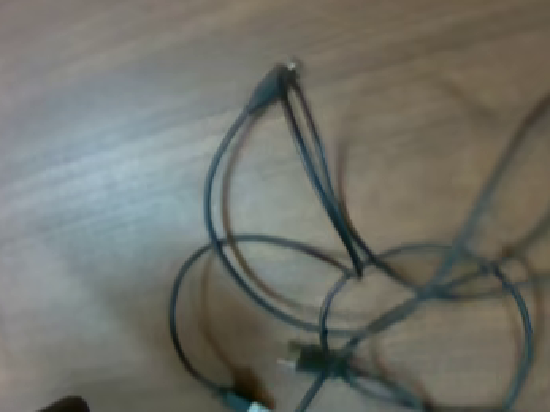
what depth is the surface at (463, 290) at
The z-distance from the camera to the surface at (463, 290) is 0.265 m.
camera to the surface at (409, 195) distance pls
The z-distance from the camera to the surface at (409, 195) is 0.279 m.
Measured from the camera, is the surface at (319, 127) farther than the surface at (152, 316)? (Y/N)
N
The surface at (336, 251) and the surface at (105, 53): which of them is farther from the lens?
In terms of distance to the camera, between the surface at (336, 251) and the surface at (105, 53) the larger belongs to the surface at (105, 53).
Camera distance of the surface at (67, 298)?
Relative to the camera, the surface at (67, 298) sits at a depth of 0.380 m.
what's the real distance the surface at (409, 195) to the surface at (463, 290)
The distance of the surface at (409, 195) from the surface at (463, 290) is about 0.060 m.
